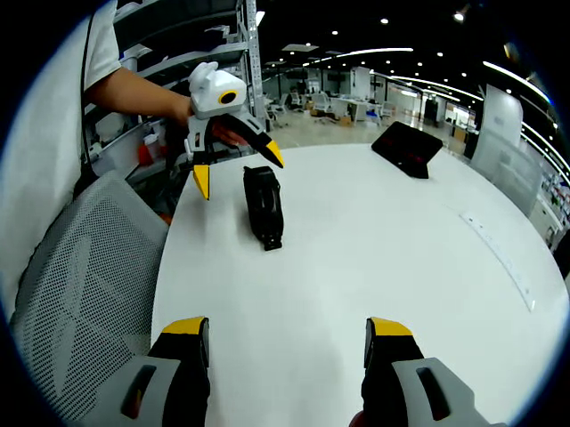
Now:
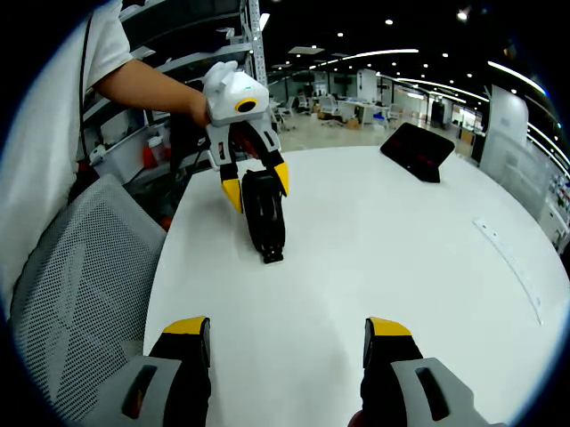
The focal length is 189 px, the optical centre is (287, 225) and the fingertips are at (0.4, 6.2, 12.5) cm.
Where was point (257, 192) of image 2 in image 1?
[258, 186]
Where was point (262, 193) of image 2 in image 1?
[263, 187]
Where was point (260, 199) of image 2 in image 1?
[262, 192]
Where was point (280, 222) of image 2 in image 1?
[279, 214]
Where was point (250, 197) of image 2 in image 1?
[252, 190]
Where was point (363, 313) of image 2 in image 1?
[362, 311]
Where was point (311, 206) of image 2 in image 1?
[306, 201]
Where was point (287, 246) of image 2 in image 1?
[285, 236]
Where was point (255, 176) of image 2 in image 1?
[256, 171]
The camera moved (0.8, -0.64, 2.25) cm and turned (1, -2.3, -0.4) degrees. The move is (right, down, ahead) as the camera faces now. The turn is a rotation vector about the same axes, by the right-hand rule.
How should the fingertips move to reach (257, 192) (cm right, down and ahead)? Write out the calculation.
Same point in image 1: (258, 186)
Lens distortion: small
Corrected for the turn = (258, 186) rotated by (-1, 2.3, 0.4) degrees = (266, 189)
Parallax in x = 266 - 257 = 9 px, too small to triangulate
Depth by eye ≈ 21.9 cm
Right of the camera ≈ -3.5 cm
Down from the camera ≈ -4.0 cm
Offset = (right, down, depth) - fingertips = (-3.5, -4.0, 21.9) - (0.4, 6.2, 12.5) = (-3.9, -10.2, 9.4) cm
Between the fingers? no
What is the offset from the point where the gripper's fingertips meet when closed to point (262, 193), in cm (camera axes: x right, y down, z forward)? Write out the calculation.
Same point in image 1: (263, 187)
Lens distortion: small
Corrected for the turn = (263, 187) rotated by (-1, 2.3, 0.4) degrees = (271, 190)
Parallax in x = 271 - 262 = 9 px, too small to triangulate
Depth by eye ≈ 22.0 cm
Right of the camera ≈ -3.0 cm
Down from the camera ≈ -3.9 cm
Offset = (right, down, depth) - fingertips = (-3.0, -3.9, 22.0) - (0.4, 6.2, 12.5) = (-3.4, -10.1, 9.5) cm
Between the fingers? no
